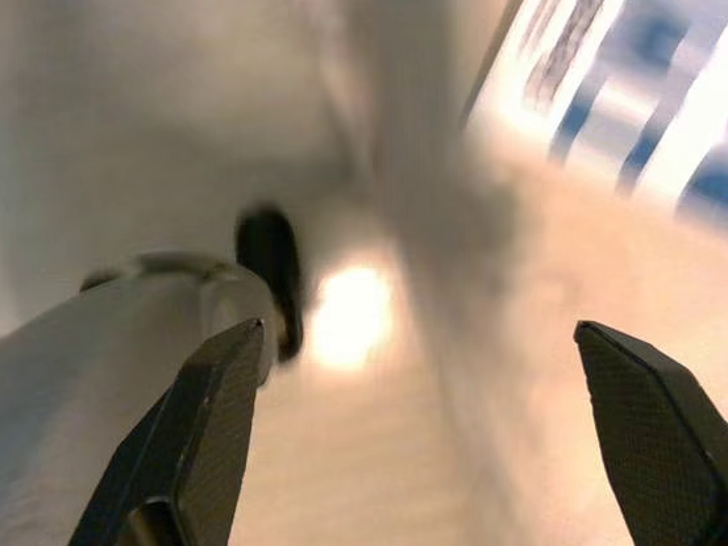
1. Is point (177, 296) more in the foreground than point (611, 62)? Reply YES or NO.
NO
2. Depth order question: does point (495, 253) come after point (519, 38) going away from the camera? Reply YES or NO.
YES
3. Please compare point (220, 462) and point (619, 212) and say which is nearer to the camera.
point (220, 462)
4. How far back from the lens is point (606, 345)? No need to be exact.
10 centimetres
